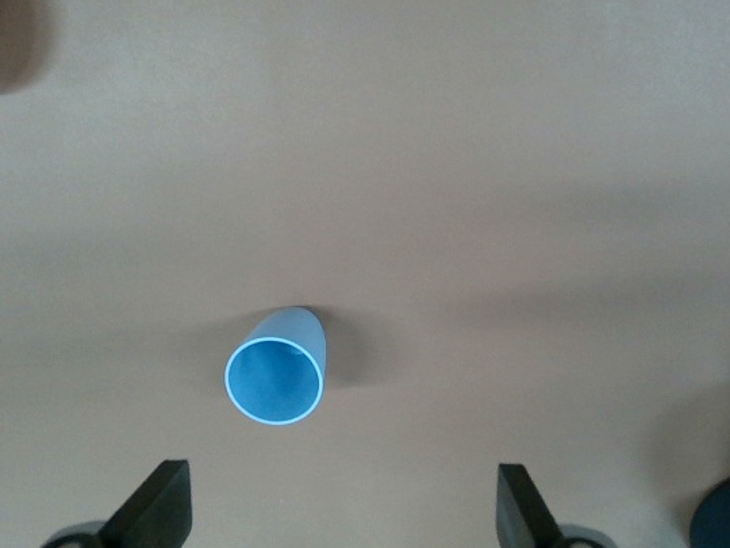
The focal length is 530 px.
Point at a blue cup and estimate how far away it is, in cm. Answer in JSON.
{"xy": [273, 375], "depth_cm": 48.8}
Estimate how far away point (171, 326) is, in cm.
52.0
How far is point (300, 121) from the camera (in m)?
0.46
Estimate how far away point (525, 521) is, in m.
0.12
